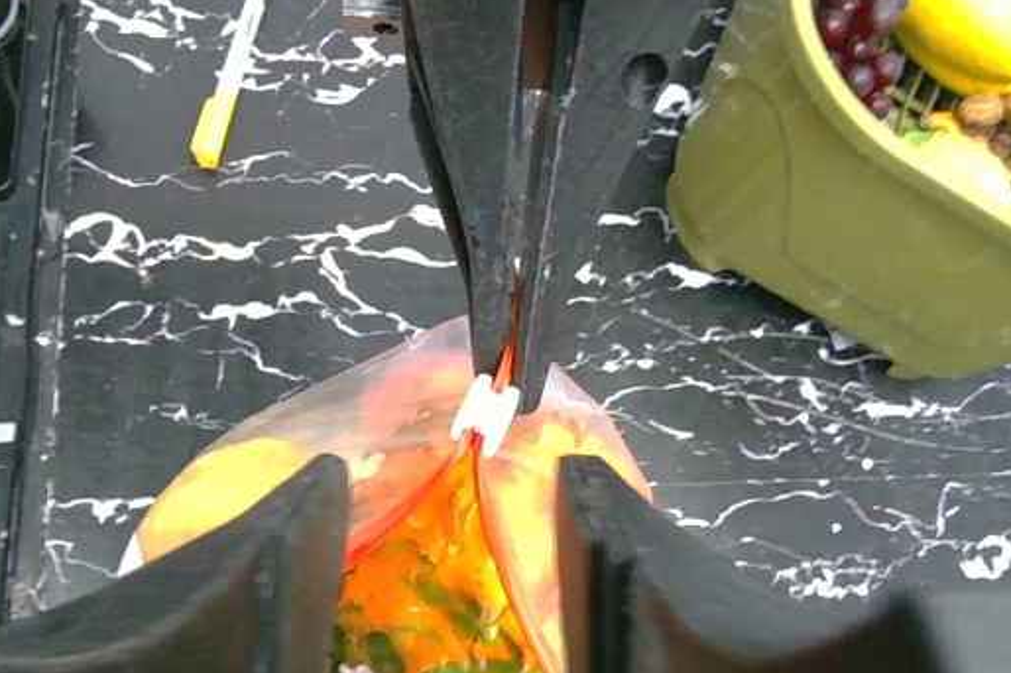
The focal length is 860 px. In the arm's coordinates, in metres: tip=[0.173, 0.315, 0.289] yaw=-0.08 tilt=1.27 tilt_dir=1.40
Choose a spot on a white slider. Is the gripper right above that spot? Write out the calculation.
White slider: at (486, 412)
Going straight down, the gripper lands at: (418, 500)
Offset right in the picture: about 0.012 m
Offset up in the picture: about 0.017 m
Picture right, in the arm's axes = (cos(yaw), sin(yaw)) = (cos(-0.08), sin(-0.08)) = (0.997, -0.080)
Picture up, in the arm's axes = (-sin(yaw), cos(yaw)) = (0.080, 0.997)
Move = offset right * picture right + offset up * picture up = 0.012 * (0.997, -0.080) + 0.017 * (0.080, 0.997) = (0.013, 0.016) m
Goal = tip + move = (0.173, 0.315) + (0.013, 0.016) = (0.186, 0.331) m
Distance to move = sqrt(0.013^2 + 0.016^2) = 0.021 m
Lined up (within 0.02 m)? 0.021 >= 0.02, so no
